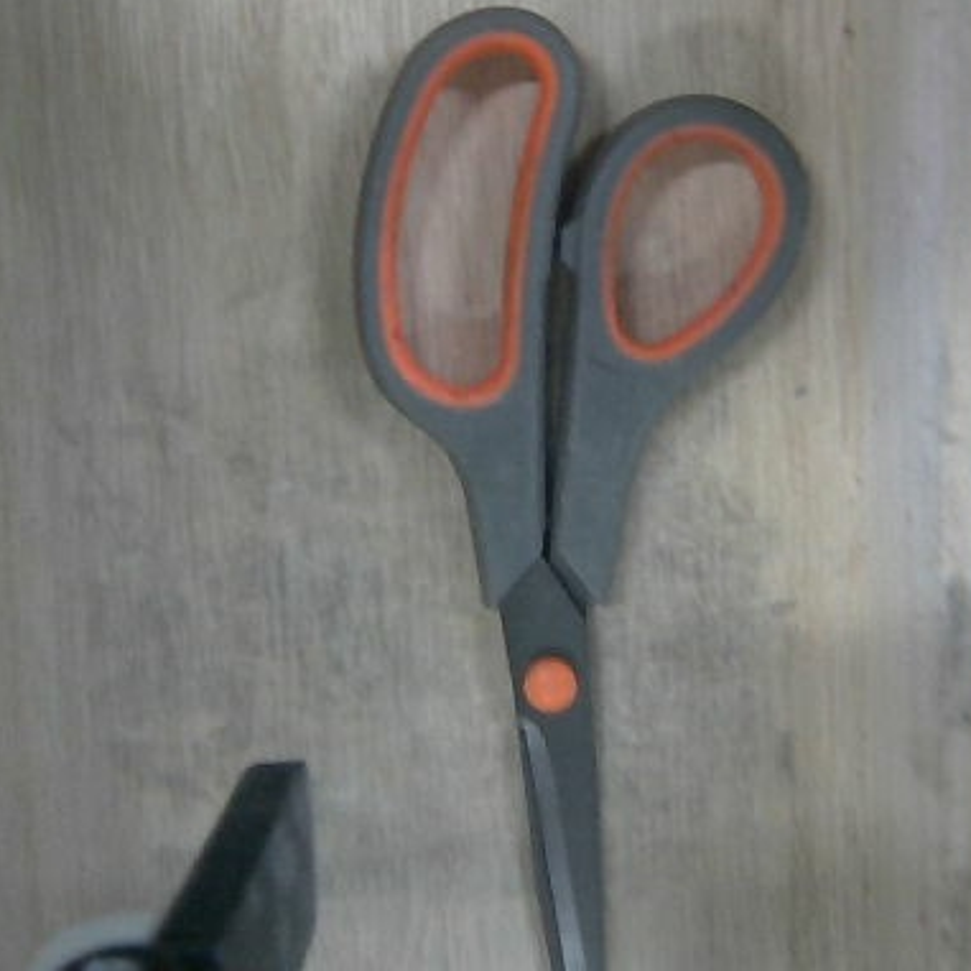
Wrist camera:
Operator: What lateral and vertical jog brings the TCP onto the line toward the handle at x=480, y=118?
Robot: Left: 0.026 metres, up: 0.095 metres
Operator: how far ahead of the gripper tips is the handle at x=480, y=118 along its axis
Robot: Around 0.058 metres
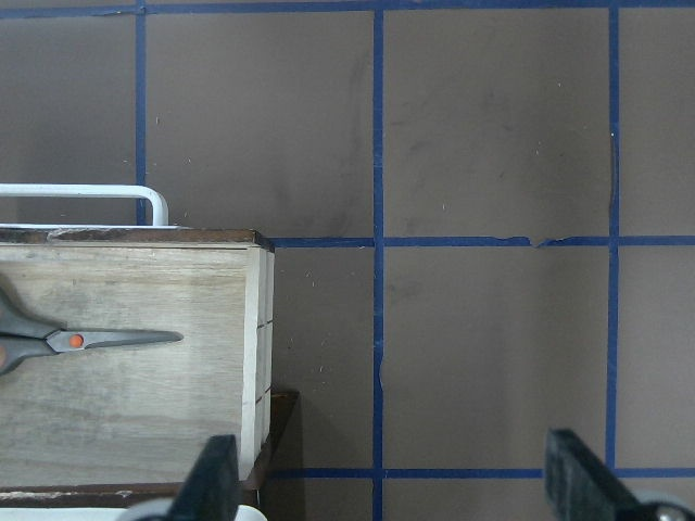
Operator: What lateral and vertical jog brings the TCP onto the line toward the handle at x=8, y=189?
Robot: Left: 0.264 metres, up: 0.089 metres
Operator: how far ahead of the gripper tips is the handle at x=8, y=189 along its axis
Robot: Around 0.215 metres
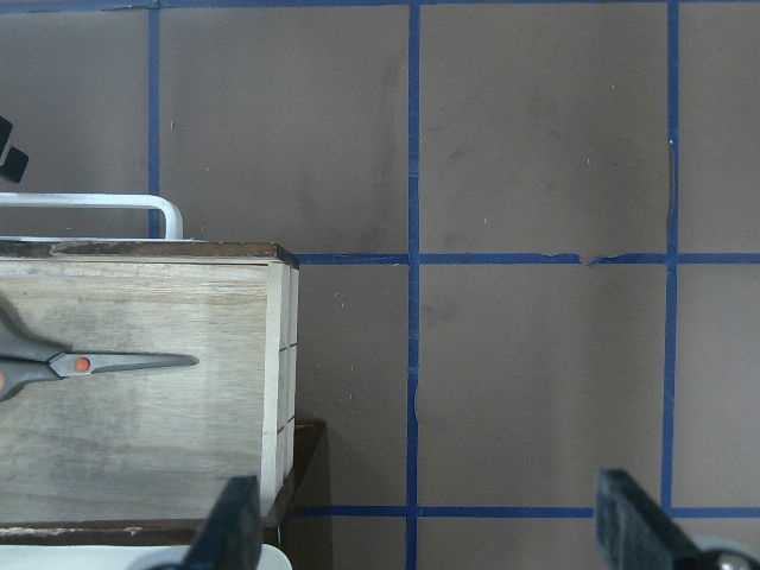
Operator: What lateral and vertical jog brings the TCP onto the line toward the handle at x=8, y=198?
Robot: Left: 0.272 metres, up: 0.095 metres
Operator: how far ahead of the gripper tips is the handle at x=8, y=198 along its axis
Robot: Around 0.227 metres
